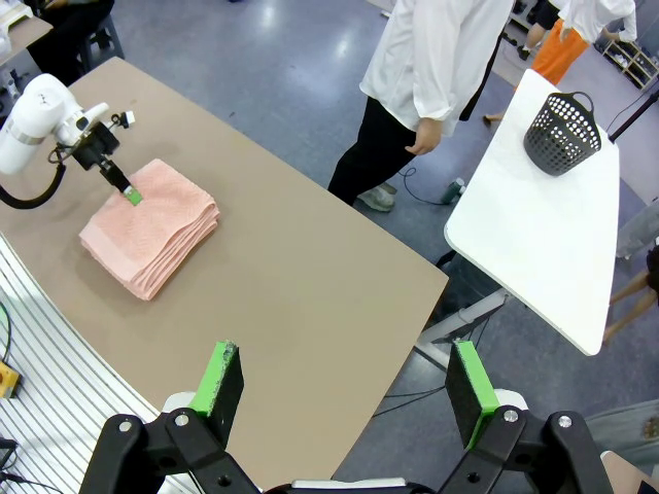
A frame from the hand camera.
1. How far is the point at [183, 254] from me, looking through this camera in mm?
706 millimetres
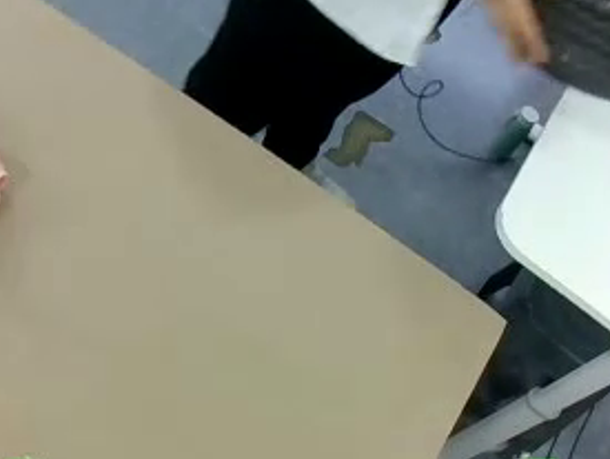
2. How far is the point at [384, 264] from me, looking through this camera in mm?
837 millimetres
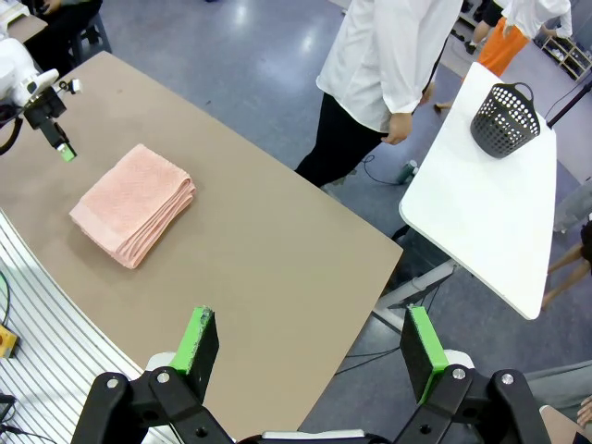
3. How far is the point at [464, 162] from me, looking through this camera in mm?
1042 millimetres
